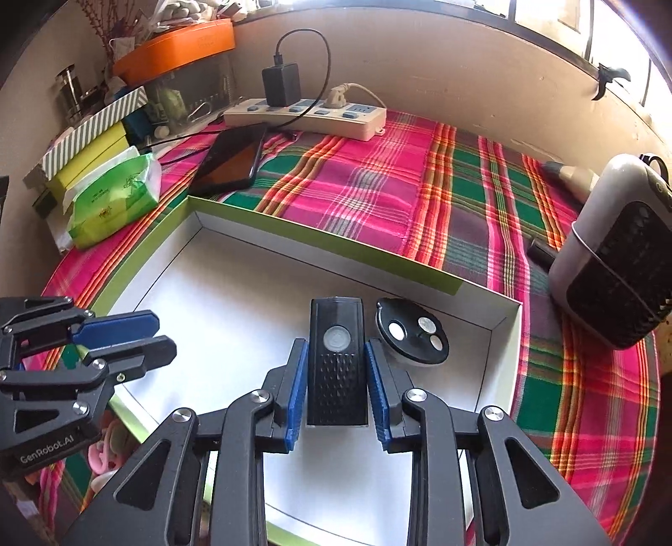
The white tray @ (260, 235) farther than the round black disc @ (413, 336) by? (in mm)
48 mm.

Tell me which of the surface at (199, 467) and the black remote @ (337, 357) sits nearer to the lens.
The surface at (199, 467).

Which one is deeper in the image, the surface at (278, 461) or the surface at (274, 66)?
The surface at (274, 66).

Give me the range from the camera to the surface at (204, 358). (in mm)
138 mm.

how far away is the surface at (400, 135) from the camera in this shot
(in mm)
295 mm.

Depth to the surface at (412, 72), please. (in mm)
306 mm.

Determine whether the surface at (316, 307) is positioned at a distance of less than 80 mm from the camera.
Nope.

